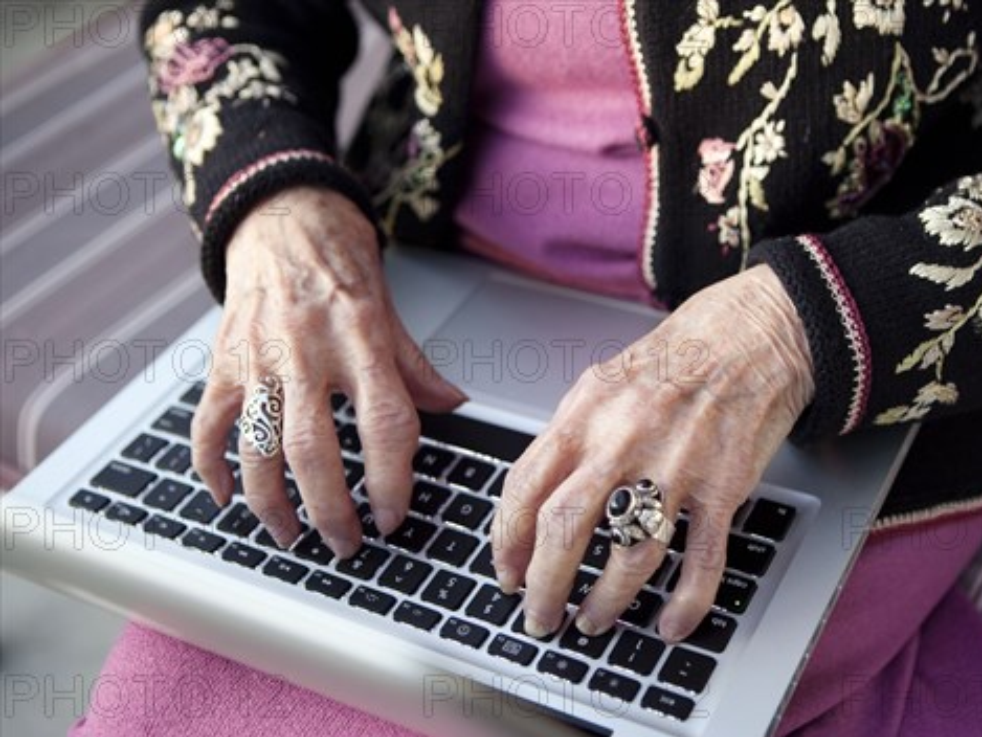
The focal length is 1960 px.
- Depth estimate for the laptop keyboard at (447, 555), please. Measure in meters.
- 0.750 m
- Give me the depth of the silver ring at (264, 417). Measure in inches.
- 30.1 in
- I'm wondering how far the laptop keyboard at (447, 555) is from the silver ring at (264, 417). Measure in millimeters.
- 91 mm
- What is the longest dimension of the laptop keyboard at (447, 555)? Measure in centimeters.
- 25.1 cm
